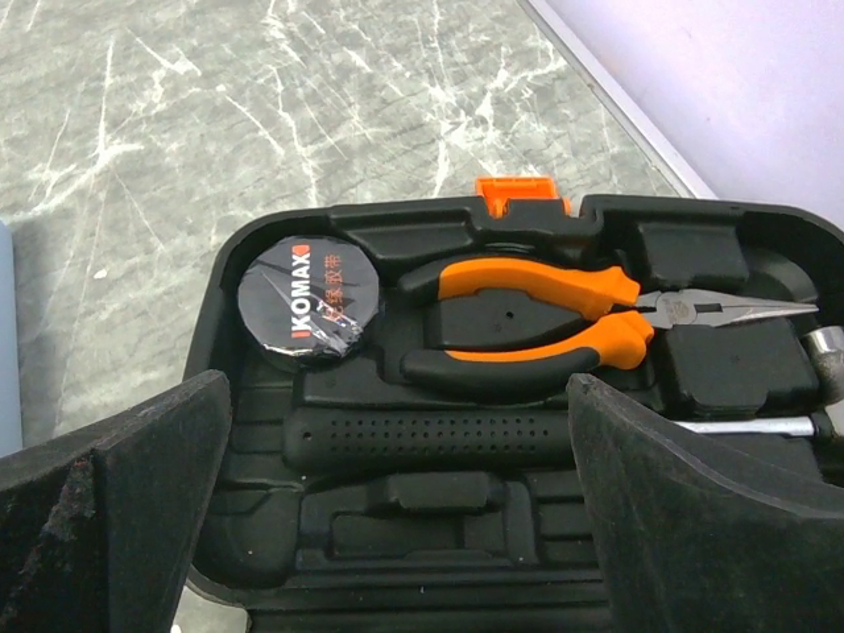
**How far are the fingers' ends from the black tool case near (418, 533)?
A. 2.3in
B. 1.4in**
A. 2.3in

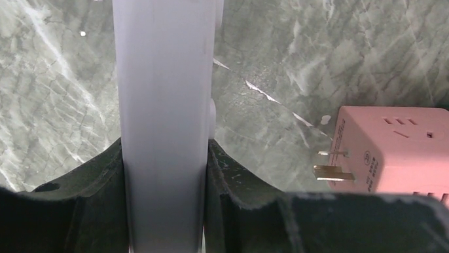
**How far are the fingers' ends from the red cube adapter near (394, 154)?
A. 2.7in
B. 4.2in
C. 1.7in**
B. 4.2in

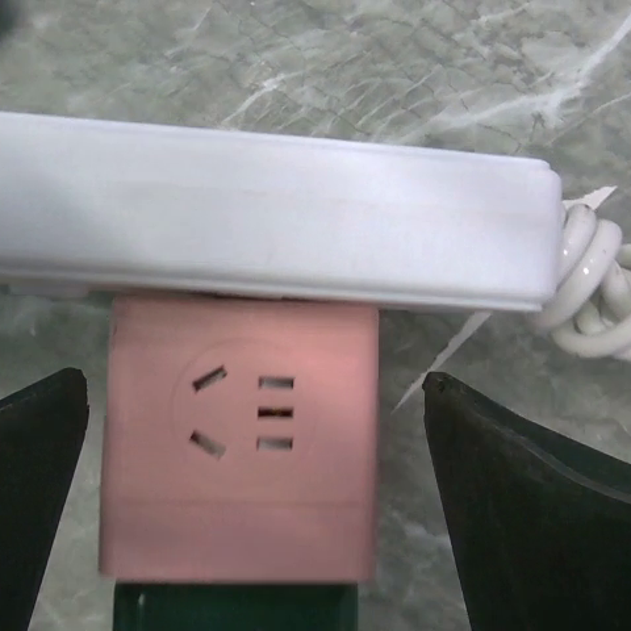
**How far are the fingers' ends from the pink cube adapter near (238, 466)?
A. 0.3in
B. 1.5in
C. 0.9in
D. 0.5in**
B. 1.5in

